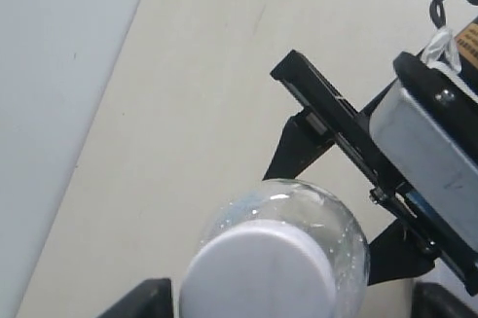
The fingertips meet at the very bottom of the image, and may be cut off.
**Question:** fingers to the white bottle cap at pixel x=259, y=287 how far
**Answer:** 1.6 cm.

